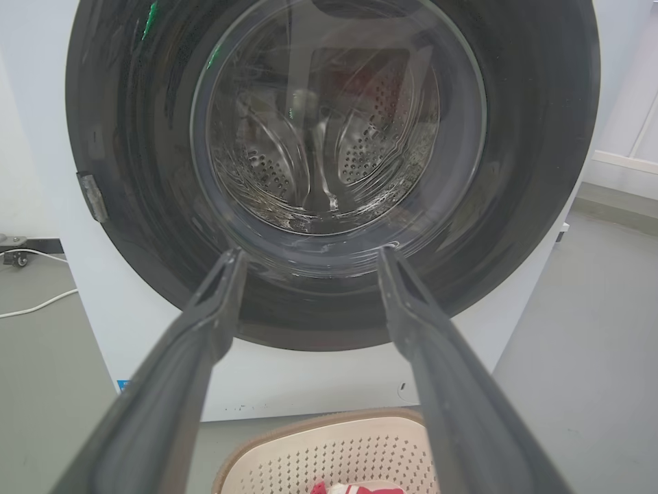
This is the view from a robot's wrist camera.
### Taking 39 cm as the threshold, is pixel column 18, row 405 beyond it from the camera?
yes

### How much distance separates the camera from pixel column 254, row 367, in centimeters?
49.5 cm

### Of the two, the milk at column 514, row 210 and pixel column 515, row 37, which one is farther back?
I'd need a view that shows the milk, and this one doesn't.

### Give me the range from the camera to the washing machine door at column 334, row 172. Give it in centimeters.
41.9 cm

